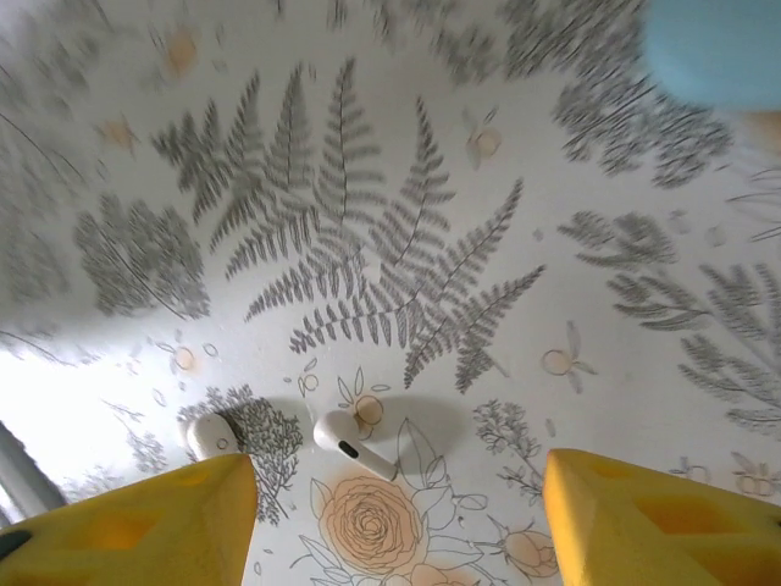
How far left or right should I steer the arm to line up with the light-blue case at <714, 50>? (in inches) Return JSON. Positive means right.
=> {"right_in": 3.0}
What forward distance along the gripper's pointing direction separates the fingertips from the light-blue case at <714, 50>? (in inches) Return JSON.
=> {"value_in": 2.2}
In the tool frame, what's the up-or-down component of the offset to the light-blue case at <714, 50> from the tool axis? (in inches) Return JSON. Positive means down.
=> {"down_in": -3.0}
